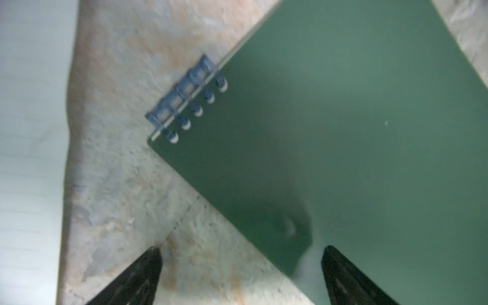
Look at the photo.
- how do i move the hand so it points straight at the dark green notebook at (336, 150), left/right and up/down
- You'd go 6.2 cm right and 4.0 cm up.
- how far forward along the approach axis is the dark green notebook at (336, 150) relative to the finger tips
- 3.9 cm in the pointing direction.
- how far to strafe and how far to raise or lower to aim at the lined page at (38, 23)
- 10.1 cm left and 10.5 cm up to line up with the lined page at (38, 23).
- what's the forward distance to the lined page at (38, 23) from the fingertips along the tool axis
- Roughly 4.2 cm ahead of the tips.
